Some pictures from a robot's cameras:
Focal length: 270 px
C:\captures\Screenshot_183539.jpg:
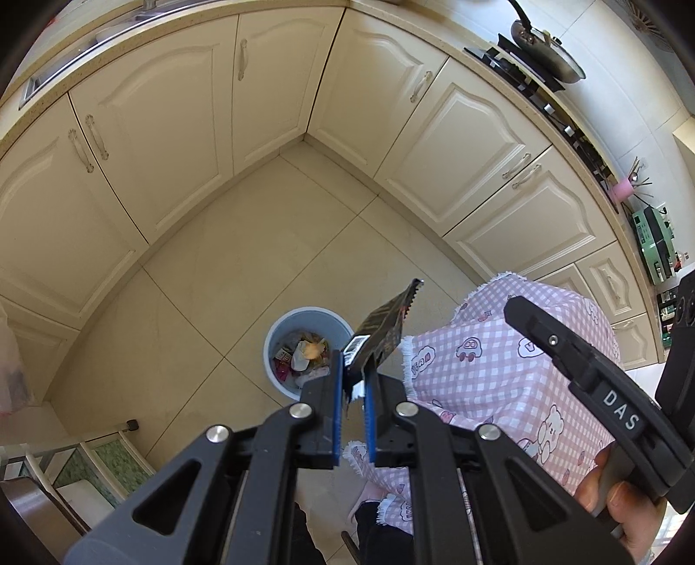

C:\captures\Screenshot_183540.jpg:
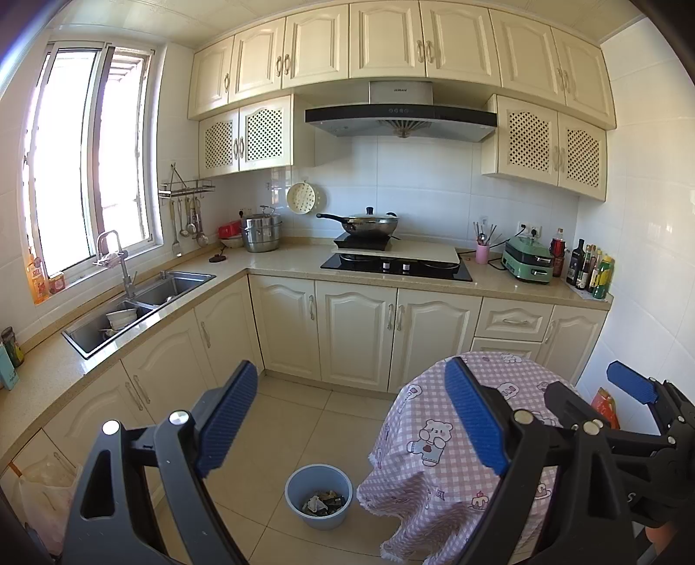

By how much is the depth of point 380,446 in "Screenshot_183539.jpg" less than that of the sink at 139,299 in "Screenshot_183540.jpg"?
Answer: 1.001 m
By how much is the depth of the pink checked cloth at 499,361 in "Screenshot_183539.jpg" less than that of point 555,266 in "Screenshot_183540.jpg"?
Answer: 0.869 m
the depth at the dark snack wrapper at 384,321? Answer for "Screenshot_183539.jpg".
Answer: 0.130 m
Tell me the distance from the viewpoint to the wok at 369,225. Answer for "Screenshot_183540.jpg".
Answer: 1.351 m
